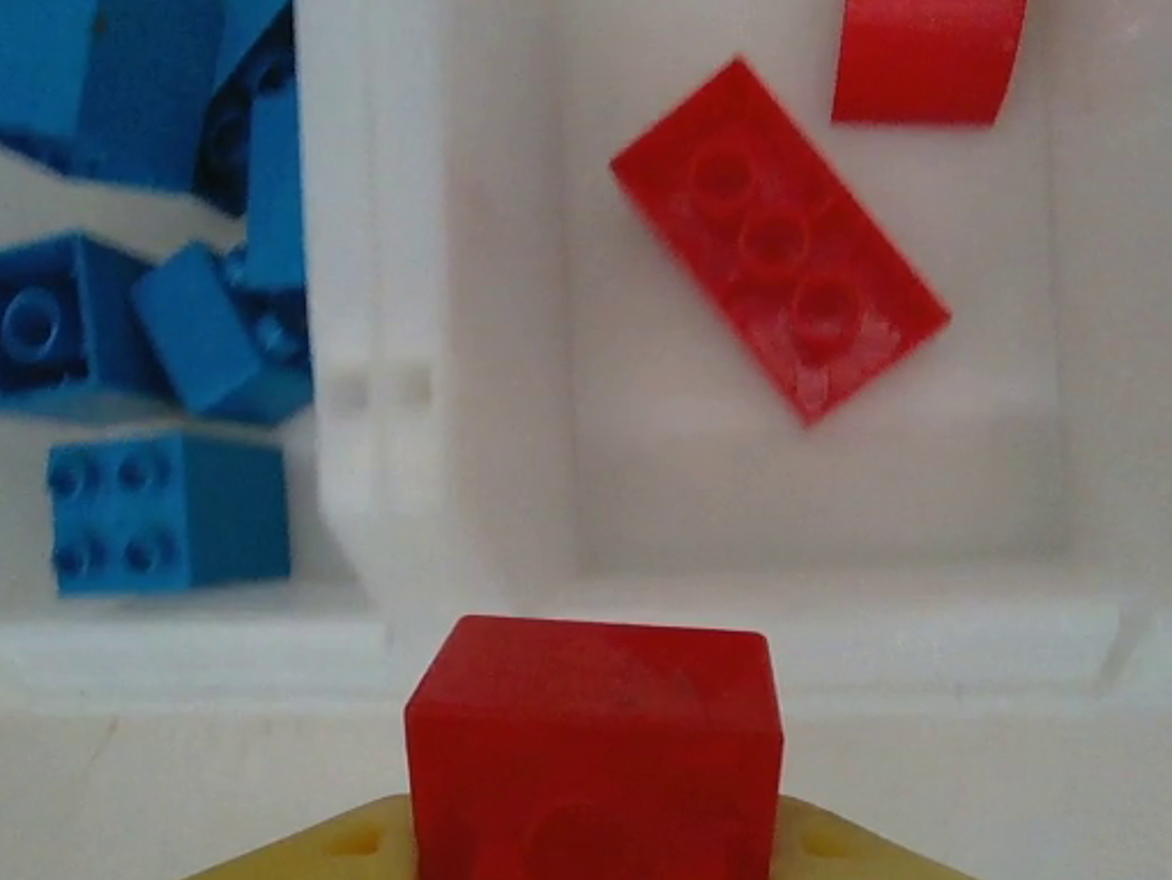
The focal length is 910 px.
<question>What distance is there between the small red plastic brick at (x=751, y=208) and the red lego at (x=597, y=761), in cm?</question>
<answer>12.5 centimeters.</answer>
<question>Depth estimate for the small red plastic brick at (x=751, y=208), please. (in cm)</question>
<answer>16.7 centimeters.</answer>
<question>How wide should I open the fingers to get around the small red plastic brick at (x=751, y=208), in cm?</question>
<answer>3.0 centimeters.</answer>
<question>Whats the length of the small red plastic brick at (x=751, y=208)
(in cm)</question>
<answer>6.2 centimeters.</answer>
